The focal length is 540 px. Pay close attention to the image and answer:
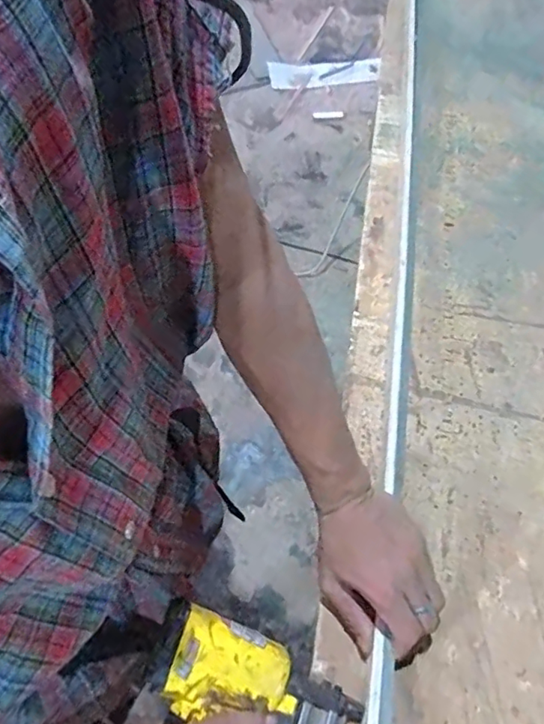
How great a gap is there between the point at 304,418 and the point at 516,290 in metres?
0.378

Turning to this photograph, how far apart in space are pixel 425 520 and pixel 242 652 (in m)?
0.212

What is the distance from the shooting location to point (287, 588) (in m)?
1.278

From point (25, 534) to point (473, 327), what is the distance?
527 mm

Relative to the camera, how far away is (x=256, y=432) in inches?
55.65

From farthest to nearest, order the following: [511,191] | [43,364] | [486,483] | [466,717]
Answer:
[511,191], [486,483], [466,717], [43,364]

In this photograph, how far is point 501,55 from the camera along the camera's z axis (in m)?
0.811

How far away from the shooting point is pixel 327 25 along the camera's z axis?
6.666ft

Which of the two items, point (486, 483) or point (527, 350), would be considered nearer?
point (486, 483)

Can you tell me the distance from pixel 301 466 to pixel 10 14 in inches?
15.13

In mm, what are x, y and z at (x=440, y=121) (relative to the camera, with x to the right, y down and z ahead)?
(254, -364, 770)

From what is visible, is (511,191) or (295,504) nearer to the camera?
(511,191)

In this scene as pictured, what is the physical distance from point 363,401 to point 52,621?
1.195ft

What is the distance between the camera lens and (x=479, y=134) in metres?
0.760

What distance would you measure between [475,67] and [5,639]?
915 mm

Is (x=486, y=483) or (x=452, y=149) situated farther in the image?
(x=452, y=149)

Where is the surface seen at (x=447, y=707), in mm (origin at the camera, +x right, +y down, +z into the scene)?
(151, 293, 489)

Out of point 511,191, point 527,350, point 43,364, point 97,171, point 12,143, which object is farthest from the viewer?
point 511,191

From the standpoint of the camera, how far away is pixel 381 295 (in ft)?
2.107

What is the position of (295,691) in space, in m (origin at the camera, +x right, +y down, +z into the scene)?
(0.019, 0.261, 0.458)

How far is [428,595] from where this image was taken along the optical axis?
465 mm

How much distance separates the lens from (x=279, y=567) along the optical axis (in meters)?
1.298

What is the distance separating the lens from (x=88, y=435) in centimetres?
27.8
